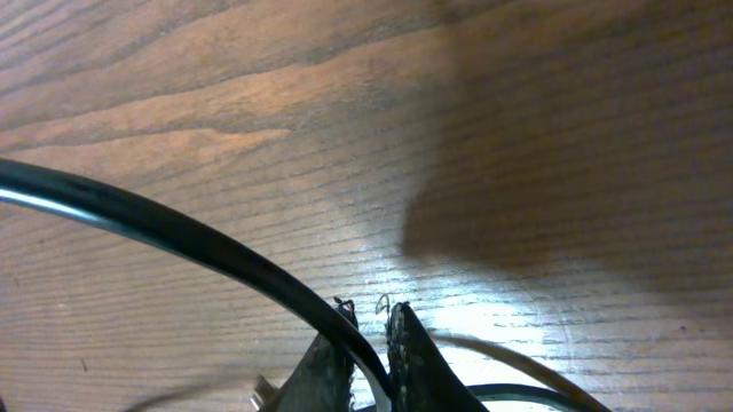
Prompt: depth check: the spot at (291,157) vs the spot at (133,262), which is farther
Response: the spot at (133,262)

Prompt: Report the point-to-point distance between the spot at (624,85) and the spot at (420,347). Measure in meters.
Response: 0.084 metres

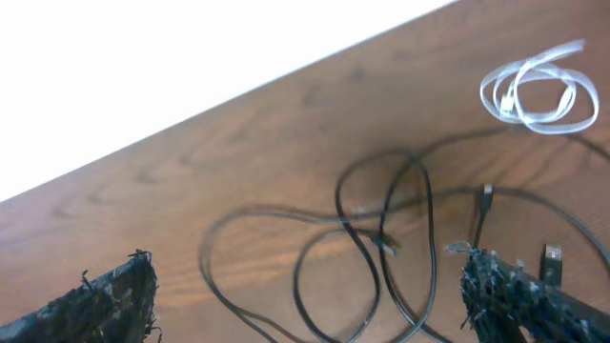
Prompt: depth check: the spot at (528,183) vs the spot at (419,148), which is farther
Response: the spot at (419,148)

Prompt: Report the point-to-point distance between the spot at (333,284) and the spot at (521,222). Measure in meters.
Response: 0.218 metres

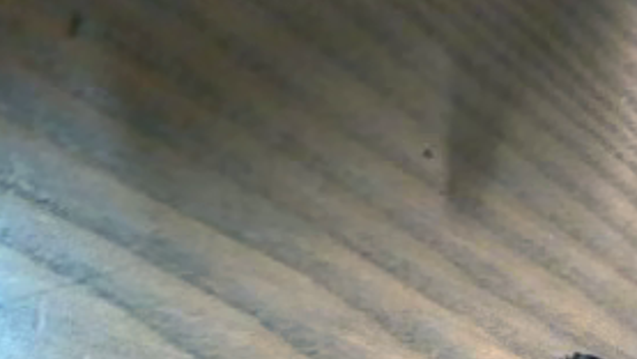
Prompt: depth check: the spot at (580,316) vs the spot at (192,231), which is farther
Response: the spot at (580,316)

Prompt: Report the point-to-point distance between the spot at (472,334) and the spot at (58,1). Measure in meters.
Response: 0.097 metres

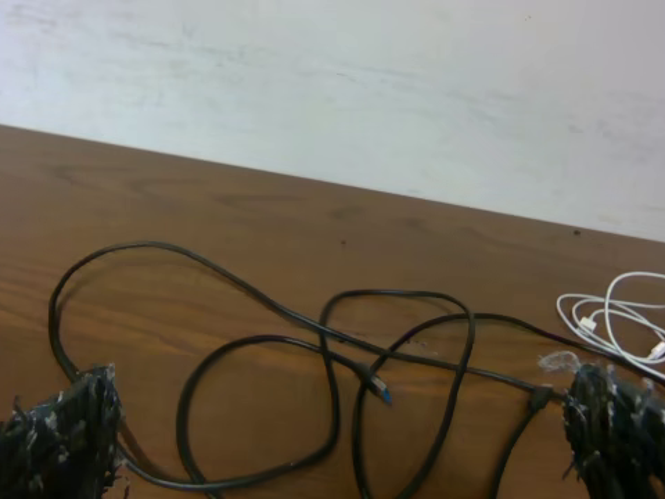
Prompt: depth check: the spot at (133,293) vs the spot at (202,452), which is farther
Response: the spot at (133,293)

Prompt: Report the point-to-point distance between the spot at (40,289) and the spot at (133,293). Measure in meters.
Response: 0.068 metres

